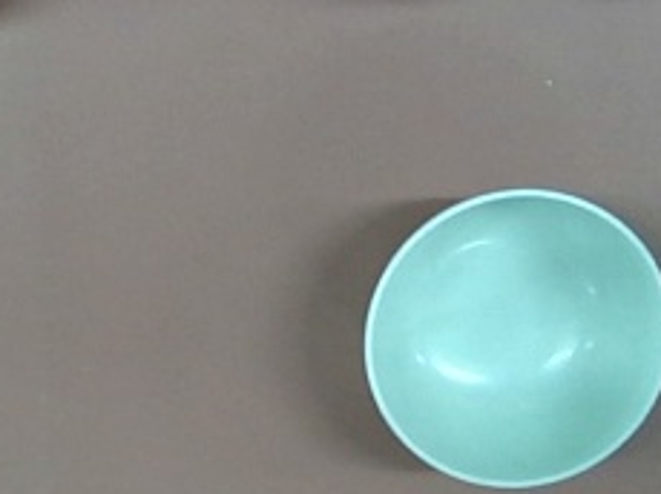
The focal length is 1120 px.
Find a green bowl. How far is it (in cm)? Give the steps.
Location: (518, 317)
Edge pixels: (518, 190), (518, 486)
Apparent span = 486 - 190 = 296 px
Real span: about 13.3 cm
Distance = focal length * real span / apparent span = 1120 * 13.3 / 296 = 50.3 cm
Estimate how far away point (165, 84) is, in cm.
51.8
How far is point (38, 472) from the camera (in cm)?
55.3
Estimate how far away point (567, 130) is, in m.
0.524
